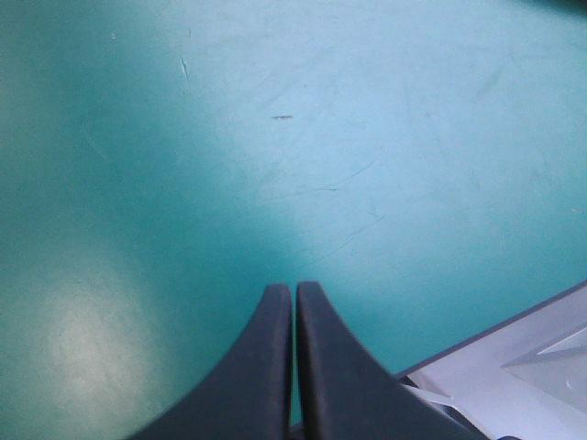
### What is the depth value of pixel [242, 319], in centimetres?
20.7 cm

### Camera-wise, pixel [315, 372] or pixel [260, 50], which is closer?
Pixel [315, 372]

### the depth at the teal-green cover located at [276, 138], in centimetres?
21.0 cm

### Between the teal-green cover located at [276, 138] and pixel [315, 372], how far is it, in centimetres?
14.5 cm

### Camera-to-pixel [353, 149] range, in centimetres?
21.1 cm

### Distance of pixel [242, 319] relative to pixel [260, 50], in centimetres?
12.4 cm

